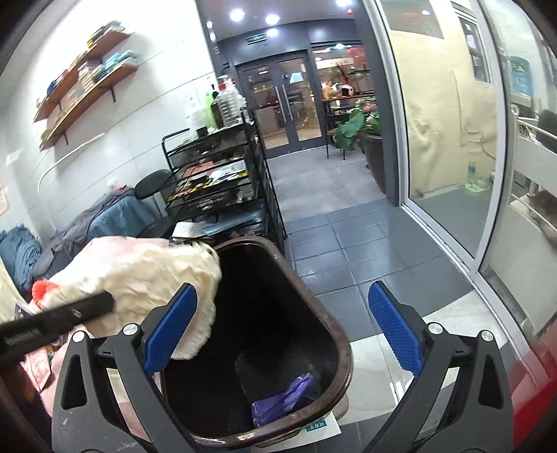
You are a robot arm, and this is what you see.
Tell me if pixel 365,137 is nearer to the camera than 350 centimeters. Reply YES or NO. YES
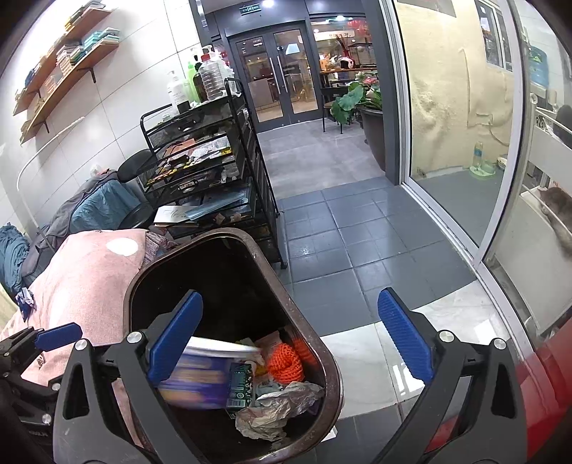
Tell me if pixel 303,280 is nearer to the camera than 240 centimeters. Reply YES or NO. YES
